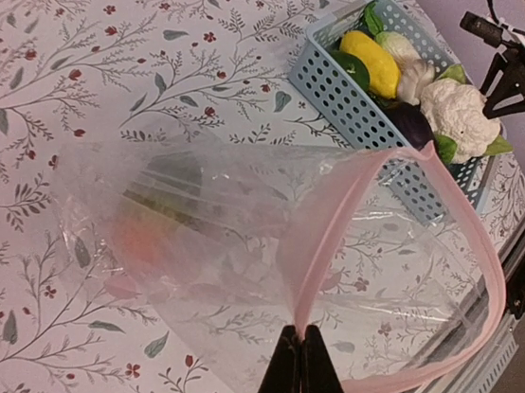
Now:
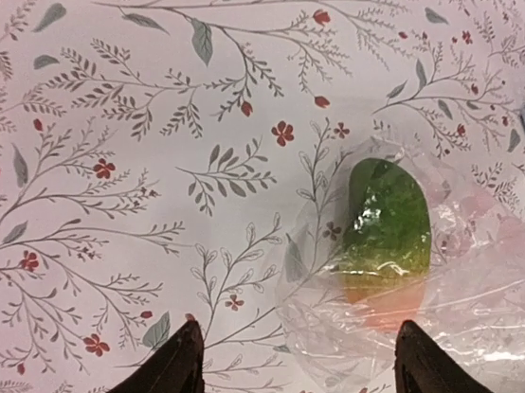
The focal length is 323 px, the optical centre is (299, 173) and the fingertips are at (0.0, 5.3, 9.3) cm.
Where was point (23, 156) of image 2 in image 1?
out of view
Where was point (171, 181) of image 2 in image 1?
out of view
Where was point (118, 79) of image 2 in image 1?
out of view
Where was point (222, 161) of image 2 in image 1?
[22, 193]
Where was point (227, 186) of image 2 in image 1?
[28, 209]
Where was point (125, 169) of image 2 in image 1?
out of view
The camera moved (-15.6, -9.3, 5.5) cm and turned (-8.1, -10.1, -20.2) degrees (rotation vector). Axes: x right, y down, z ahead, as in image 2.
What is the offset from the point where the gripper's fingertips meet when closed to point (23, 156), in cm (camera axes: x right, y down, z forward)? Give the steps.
In image 1: out of view, so can't triangulate
Depth by eye ≈ 17.0 cm
Right of the camera ≈ -19.4 cm
Down from the camera ≈ -1.2 cm
From the fingertips = (right, down, depth) - fingertips = (-19.4, -1.2, 17.0) - (0.0, 5.3, 9.3) = (-19.4, -6.5, 7.7) cm
Between the fingers? no
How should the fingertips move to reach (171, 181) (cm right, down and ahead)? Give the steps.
In image 1: out of view, so can't triangulate
Depth by eye ≈ 20.3 cm
Right of the camera ≈ -8.4 cm
Down from the camera ≈ 0.5 cm
From the fingertips = (right, down, depth) - fingertips = (-8.4, 0.5, 20.3) - (0.0, 5.3, 9.3) = (-8.4, -4.8, 11.0) cm
Between the fingers? no
